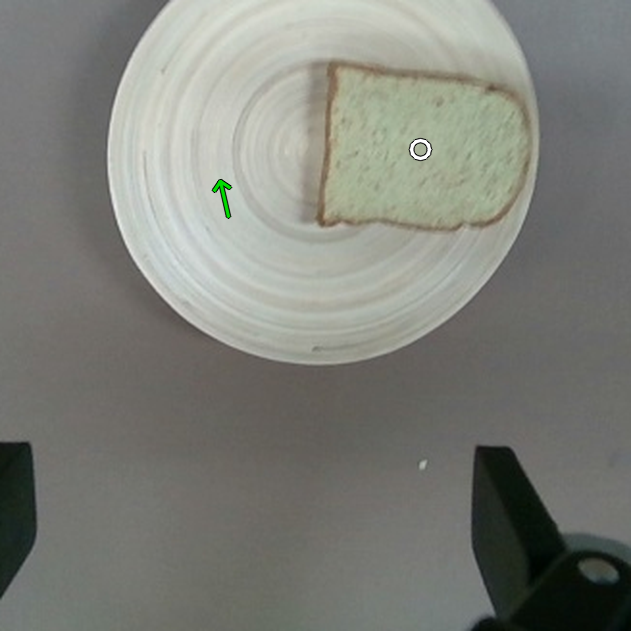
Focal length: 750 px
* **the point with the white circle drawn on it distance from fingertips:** 38 cm
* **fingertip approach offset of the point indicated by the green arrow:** 36 cm
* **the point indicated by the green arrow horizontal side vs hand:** left
